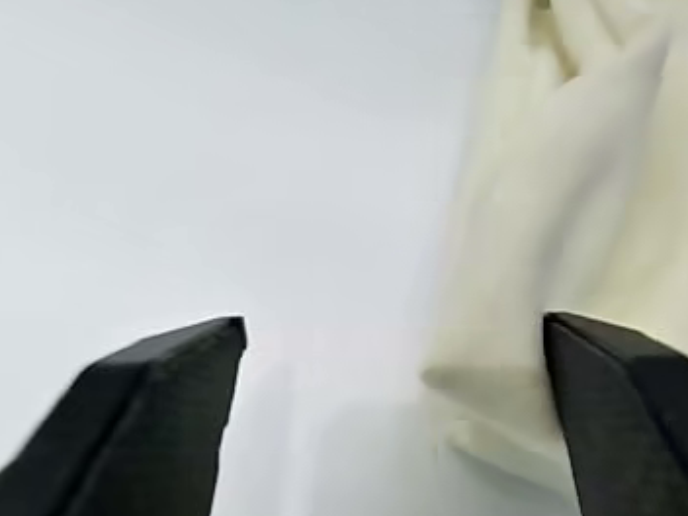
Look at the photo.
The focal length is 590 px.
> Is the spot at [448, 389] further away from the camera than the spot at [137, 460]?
yes
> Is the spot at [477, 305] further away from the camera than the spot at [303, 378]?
no
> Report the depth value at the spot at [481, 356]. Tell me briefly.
The spot at [481, 356] sits 9.0 centimetres from the camera.
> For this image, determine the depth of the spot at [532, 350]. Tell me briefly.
Relative to the camera, the spot at [532, 350] sits at a depth of 8.8 centimetres.
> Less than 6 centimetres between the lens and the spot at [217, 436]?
no
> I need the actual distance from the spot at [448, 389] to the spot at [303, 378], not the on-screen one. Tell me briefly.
The spot at [303, 378] lies at a distance from the spot at [448, 389] of about 5.0 centimetres.
